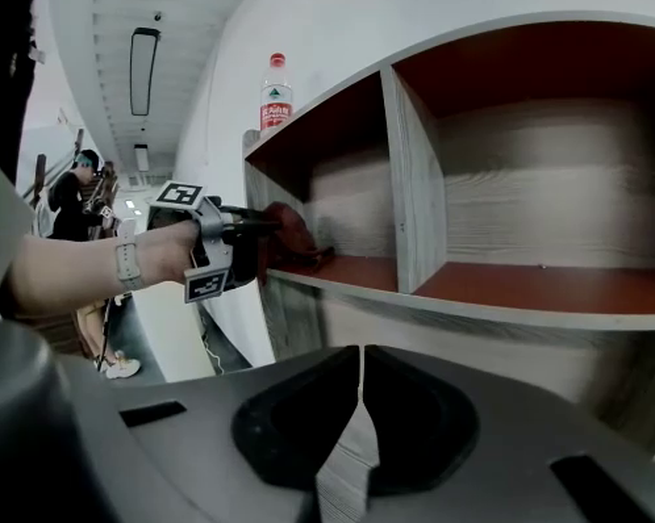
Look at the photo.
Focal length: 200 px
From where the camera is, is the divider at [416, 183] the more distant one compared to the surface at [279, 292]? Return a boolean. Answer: False
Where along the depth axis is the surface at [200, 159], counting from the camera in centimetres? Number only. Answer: 118.8
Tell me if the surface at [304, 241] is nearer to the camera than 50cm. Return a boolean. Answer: True
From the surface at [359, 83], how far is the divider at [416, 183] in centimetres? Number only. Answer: 11.5
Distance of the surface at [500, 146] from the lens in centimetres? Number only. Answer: 16.1
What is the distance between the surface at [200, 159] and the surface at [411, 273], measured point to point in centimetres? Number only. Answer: 157.0
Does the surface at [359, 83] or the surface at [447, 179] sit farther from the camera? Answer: surface at [447, 179]
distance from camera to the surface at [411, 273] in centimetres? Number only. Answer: 15.7
